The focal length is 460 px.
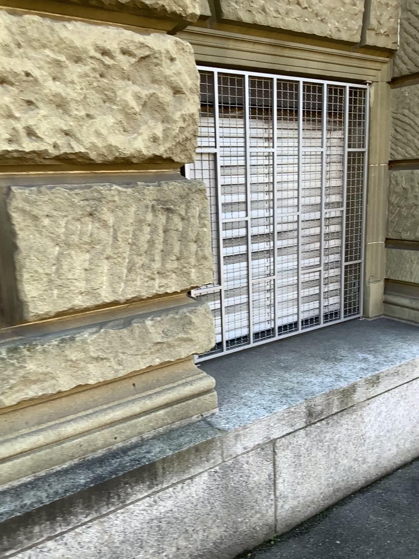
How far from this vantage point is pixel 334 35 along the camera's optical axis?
102 inches

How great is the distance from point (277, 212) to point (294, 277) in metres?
0.47

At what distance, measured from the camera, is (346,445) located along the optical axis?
7.70ft

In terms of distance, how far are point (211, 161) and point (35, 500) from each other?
65.4 inches

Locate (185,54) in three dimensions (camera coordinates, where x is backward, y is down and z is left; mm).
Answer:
(-1725, -815, 86)

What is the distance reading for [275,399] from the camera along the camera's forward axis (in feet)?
6.89

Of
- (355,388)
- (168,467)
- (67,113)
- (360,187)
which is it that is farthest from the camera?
(360,187)

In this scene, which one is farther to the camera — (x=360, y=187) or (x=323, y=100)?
(x=360, y=187)

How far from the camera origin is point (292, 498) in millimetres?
2168

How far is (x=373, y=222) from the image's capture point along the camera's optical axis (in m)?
3.09

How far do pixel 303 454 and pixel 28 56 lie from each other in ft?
6.42

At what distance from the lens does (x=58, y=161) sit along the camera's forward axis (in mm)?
1579

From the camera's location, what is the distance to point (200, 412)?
1955mm

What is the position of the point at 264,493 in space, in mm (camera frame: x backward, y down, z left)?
(-2057, 978, -246)

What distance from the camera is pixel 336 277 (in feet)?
10.3

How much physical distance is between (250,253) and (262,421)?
1104 mm

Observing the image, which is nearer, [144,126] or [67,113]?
[67,113]

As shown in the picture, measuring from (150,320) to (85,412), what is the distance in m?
0.41

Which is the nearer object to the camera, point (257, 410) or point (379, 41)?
point (257, 410)

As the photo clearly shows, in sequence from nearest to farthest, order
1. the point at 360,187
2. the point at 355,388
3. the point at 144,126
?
1. the point at 144,126
2. the point at 355,388
3. the point at 360,187

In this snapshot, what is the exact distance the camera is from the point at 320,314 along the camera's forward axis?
315 centimetres

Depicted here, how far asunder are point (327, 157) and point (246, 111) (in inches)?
29.7

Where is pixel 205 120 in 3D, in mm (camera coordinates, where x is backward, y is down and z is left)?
(-2295, -759, 17)
